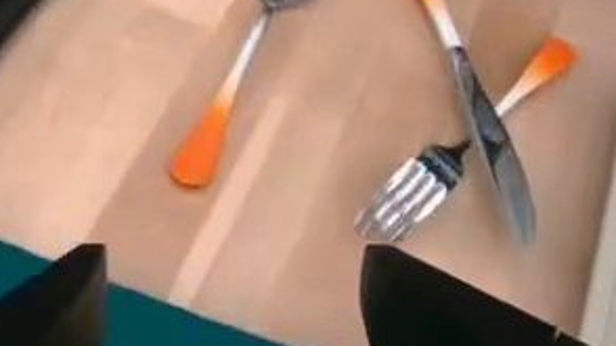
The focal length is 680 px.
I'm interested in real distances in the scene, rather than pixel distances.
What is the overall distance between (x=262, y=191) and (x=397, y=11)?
0.156 m

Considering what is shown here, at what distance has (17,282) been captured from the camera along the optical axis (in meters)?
0.287

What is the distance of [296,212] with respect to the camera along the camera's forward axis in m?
0.350

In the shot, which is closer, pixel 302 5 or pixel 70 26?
pixel 70 26

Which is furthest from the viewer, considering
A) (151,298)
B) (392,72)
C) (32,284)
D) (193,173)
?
(392,72)

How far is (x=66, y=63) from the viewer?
1.177ft

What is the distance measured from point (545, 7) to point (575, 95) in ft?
0.221

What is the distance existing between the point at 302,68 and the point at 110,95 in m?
0.112

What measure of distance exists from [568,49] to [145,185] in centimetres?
26.8

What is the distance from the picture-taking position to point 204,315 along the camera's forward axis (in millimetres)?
313

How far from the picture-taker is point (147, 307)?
30.3 centimetres

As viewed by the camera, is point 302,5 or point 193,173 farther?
point 302,5

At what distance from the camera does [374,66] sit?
0.407 m

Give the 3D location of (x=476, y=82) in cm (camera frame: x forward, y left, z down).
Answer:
(40.3, -9.1, -5.1)

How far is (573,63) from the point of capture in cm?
44.1

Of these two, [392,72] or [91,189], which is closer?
[91,189]

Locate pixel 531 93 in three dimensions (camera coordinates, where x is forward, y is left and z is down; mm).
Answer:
(421, -125, -46)

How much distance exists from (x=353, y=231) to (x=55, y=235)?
0.148m

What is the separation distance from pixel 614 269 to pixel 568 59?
13.5 centimetres

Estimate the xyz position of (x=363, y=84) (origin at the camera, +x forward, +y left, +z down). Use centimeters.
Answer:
(39.9, -2.9, -5.0)

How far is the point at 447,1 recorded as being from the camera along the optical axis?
444 millimetres

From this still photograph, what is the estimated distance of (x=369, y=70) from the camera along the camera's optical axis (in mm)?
405

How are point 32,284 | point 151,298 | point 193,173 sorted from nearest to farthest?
1. point 32,284
2. point 151,298
3. point 193,173
